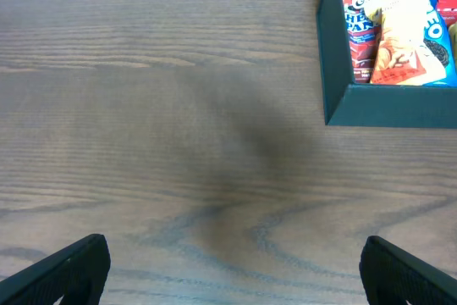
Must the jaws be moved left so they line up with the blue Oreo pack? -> No
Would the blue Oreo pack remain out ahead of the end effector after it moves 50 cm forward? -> No
